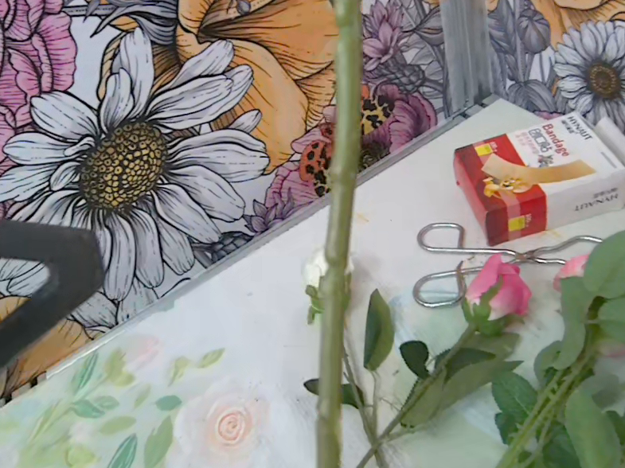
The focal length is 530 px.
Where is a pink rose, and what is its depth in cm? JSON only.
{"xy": [499, 280], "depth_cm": 43.8}
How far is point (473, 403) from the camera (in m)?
0.420
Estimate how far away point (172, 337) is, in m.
0.547
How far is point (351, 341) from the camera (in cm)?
49.4
